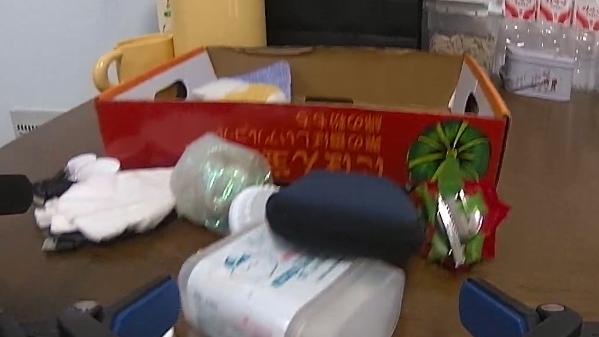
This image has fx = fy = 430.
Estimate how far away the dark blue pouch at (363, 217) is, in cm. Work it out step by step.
True size: about 6.9 cm
Edge pixels: (266, 204), (424, 226)
Size in the image = sqrt((424 - 266)^2 + (226 - 204)^2) = 160 px
Distance = focal length * true size / size in the image = 430 * 6.9 / 160 = 18.5 cm
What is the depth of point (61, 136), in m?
0.46
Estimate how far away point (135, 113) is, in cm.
31.9
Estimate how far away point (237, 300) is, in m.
0.16
